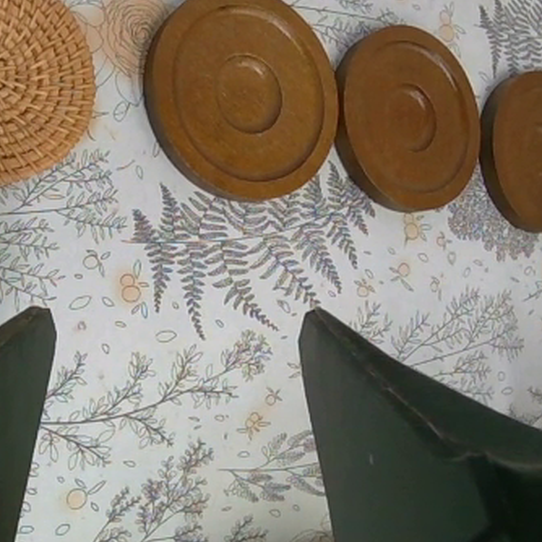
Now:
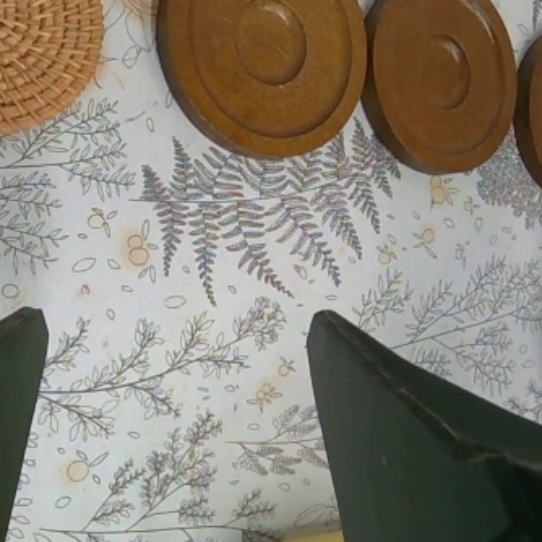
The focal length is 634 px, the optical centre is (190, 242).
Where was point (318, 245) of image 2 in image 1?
[300, 281]
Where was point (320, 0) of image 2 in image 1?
[293, 56]
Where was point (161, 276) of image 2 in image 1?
[152, 312]
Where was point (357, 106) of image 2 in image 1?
[331, 150]
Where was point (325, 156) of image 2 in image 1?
[303, 197]
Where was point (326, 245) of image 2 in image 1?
[307, 280]
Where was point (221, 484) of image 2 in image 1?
[214, 511]
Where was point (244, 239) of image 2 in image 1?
[229, 276]
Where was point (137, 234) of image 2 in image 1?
[129, 273]
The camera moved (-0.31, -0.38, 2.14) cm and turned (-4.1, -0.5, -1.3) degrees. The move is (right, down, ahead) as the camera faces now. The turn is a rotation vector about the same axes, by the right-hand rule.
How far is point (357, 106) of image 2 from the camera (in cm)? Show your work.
In image 1: (331, 150)
Lens distortion: small
With the camera's turn undone = (331, 150) rotated by (4.1, 0.5, 1.3) degrees = (341, 106)
Shift in x = 341 - 357 = -16 px
Pixels from centre = 341 - 190 = 151 px
Depth = (focal length * move right - pixels from centre * move ahead) / shift = (634 * (-0.31) - 151 * 2.14) / (-16) = (-196.54 - 323.14) / (-16) = -519.68 / (-16) = 32.5 cm
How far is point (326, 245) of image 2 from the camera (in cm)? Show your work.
In image 1: (307, 280)
Lens distortion: small
With the camera's turn undone = (307, 280) rotated by (4.1, 0.5, 1.3) degrees = (312, 237)
Shift in x = 312 - 326 = -14 px
Pixels from centre = 312 - 190 = 122 px
Depth = (focal length * move right - pixels from centre * move ahead) / shift = (634 * (-0.31) - 122 * 2.14) / (-14) = (-196.54 - 261.08) / (-14) = -457.62 / (-14) = 32.7 cm
